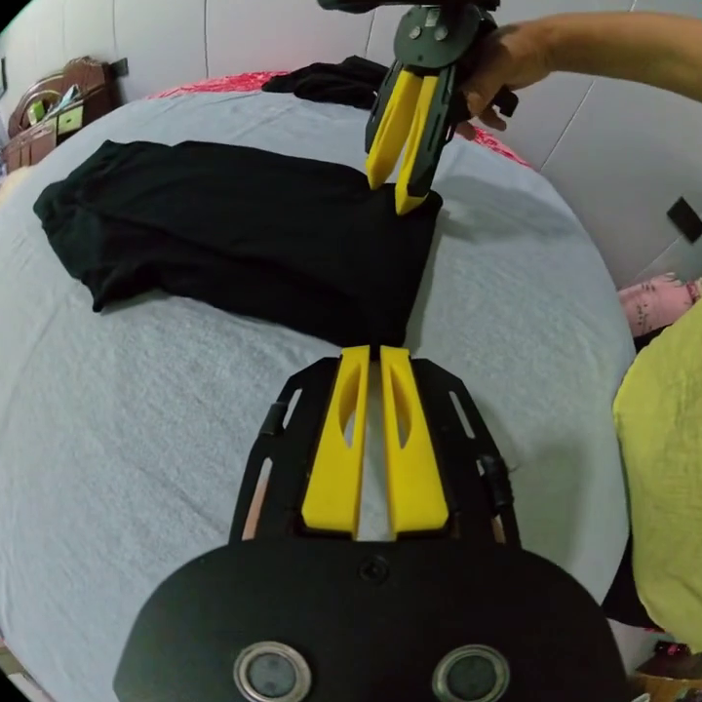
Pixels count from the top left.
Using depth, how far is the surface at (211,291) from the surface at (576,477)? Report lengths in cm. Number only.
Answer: 33.3
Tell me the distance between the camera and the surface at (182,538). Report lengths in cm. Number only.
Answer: 12.9
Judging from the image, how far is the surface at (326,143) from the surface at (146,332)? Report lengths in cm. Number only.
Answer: 34.0
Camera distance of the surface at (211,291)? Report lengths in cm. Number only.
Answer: 19.2
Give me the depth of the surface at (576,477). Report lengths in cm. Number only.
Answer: 16.5
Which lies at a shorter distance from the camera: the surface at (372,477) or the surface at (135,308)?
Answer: surface at (372,477)
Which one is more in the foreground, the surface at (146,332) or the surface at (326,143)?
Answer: surface at (146,332)
